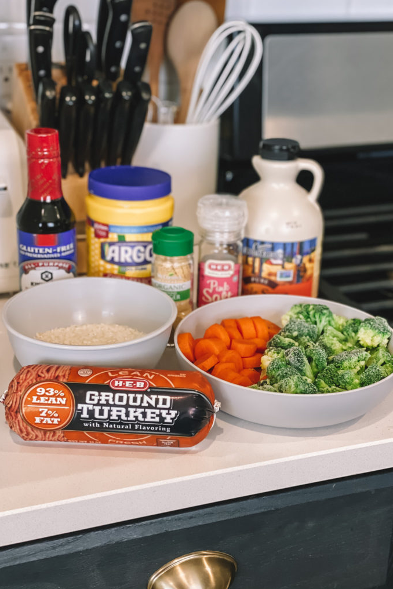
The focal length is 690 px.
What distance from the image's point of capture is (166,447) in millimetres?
693

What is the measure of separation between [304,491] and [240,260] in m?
0.34

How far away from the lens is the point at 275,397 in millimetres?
685

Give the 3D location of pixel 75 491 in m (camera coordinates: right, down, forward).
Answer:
(-0.11, 0.18, 0.63)

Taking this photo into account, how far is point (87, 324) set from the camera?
85 centimetres

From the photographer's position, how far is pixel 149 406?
670 millimetres

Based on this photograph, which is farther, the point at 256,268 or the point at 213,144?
the point at 213,144

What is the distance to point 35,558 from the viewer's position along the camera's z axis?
2.12 ft

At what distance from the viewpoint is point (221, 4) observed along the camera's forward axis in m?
1.26

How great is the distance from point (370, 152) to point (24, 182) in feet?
2.43

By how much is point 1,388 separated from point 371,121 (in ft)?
3.16

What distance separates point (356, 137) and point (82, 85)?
2.13 ft

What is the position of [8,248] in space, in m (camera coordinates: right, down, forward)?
(-0.27, -0.07, 1.00)

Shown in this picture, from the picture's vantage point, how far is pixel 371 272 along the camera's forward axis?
1186 mm

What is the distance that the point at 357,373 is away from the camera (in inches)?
29.0

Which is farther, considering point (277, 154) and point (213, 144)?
point (213, 144)

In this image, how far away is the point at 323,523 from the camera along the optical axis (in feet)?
2.44

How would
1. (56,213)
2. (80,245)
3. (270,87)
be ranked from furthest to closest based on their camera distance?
(270,87), (80,245), (56,213)

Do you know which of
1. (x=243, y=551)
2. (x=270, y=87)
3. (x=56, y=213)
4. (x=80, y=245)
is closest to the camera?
(x=243, y=551)

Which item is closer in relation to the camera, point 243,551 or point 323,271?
point 243,551

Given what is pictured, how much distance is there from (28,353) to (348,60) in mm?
934

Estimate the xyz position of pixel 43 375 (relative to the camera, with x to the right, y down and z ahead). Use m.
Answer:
(-0.15, 0.08, 0.69)

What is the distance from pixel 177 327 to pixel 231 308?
3.5 inches
